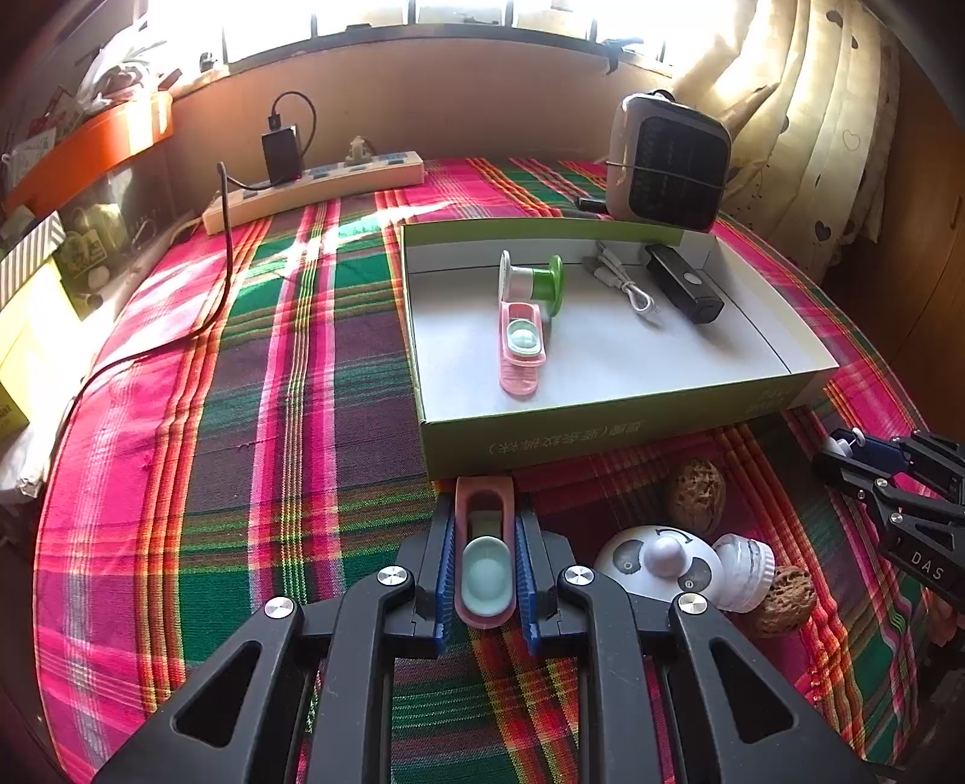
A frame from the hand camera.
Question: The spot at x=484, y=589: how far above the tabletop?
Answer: It's 1.7 centimeters up.

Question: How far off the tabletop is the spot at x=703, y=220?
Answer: It's 3.1 centimeters up.

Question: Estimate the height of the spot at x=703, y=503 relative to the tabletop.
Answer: Its height is 2.1 centimeters.

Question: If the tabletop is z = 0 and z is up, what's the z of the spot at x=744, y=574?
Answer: Its height is 2.5 centimeters.

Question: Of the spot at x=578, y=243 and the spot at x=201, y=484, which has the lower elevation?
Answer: It's the spot at x=201, y=484.

